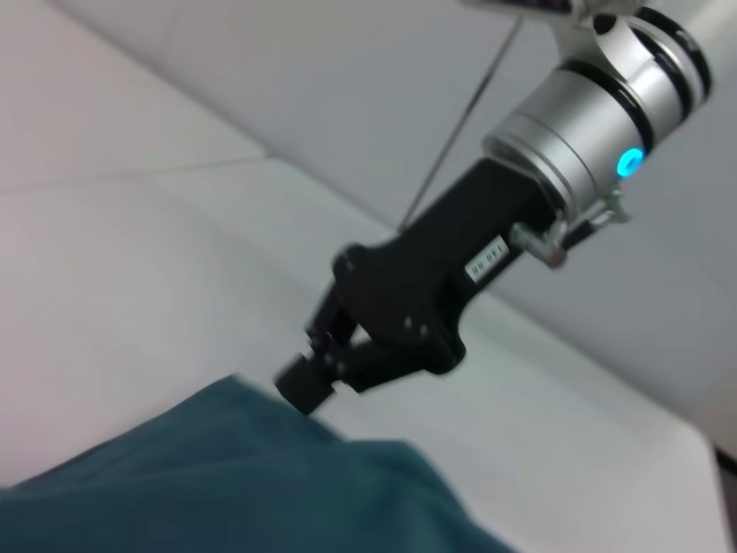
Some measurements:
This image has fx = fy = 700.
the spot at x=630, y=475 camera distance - 0.58 metres.
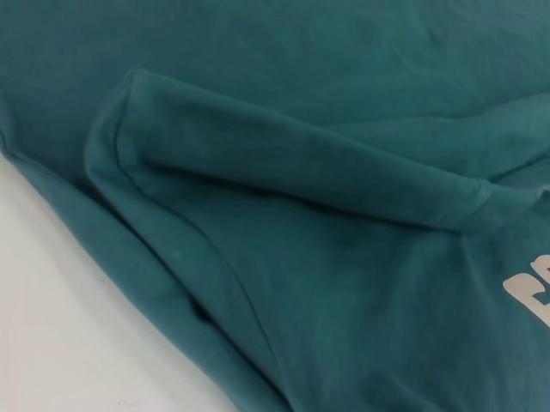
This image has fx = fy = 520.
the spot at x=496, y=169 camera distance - 0.32 metres.
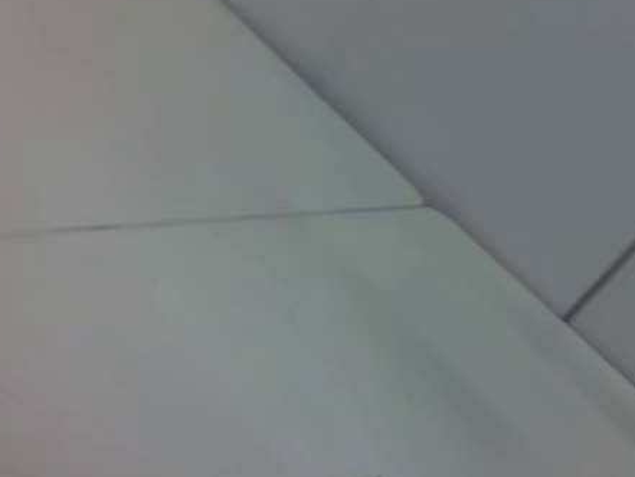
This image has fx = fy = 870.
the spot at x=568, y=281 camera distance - 0.85 metres.
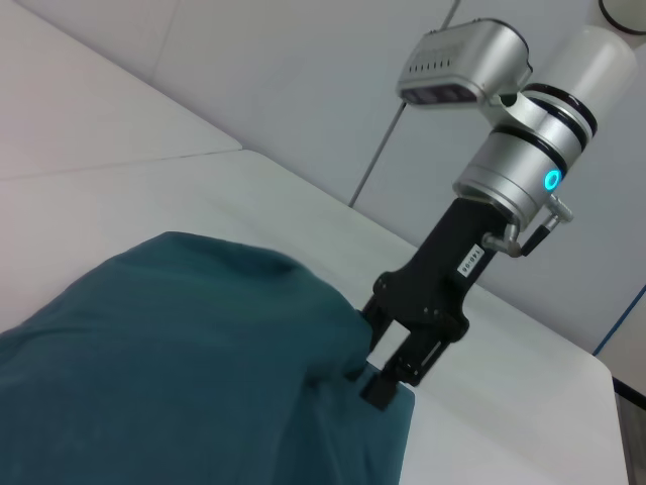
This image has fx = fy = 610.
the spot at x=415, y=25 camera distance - 0.81 metres.
